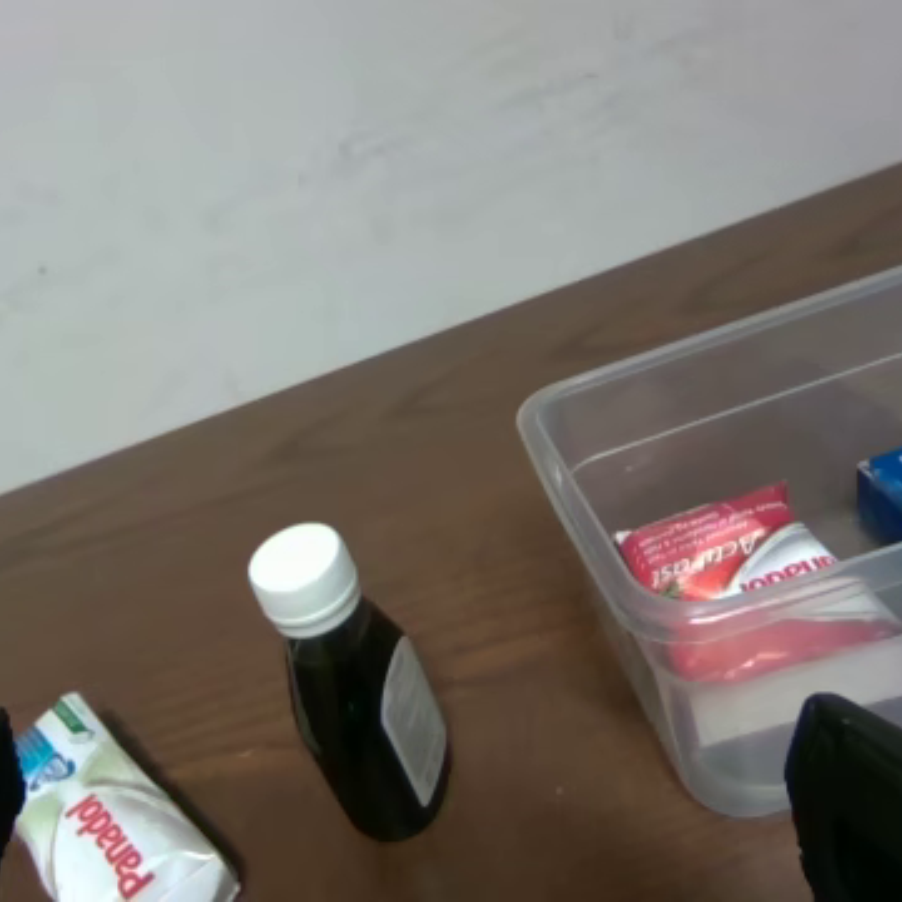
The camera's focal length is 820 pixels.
(1) In the camera's view, which direction should the gripper travel to reach the white packet at 119,850, left or right?
Solution: Left
(2) The arm sets a ruler down so it separates the white packet at 119,850 from the white cap at 304,567. Which side of the ruler is the white packet at 119,850 on in the image, right or left?
Solution: Left
(3) If this photo were rotated 180 degrees, which side would the white cap at 304,567 be on, left or right?
Solution: Right
